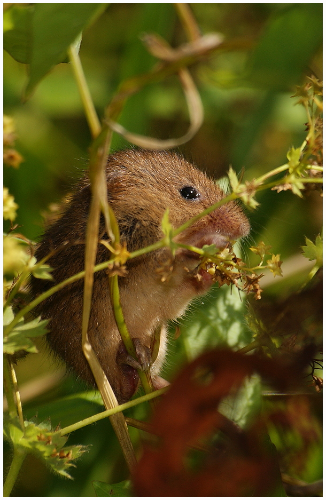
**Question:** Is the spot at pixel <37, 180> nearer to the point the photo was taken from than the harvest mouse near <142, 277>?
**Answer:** no

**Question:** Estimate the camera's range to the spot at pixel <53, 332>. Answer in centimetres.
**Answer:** 13 centimetres

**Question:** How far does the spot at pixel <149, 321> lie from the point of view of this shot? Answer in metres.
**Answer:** 0.13 metres

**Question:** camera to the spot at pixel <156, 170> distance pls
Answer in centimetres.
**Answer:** 14 centimetres

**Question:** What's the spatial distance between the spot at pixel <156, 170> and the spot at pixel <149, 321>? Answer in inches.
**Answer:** 1 inch

